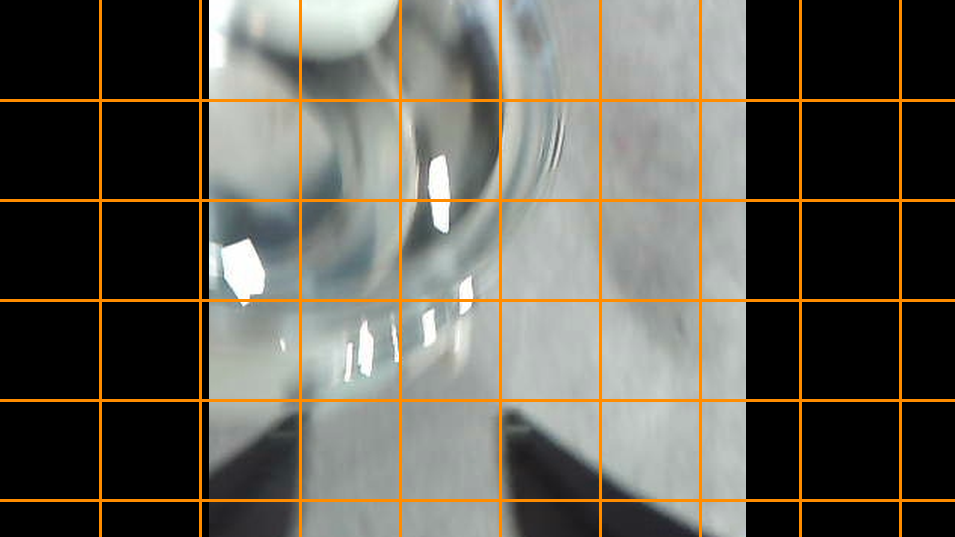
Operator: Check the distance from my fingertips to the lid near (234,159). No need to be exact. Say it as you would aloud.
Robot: Twenty-five centimetres.
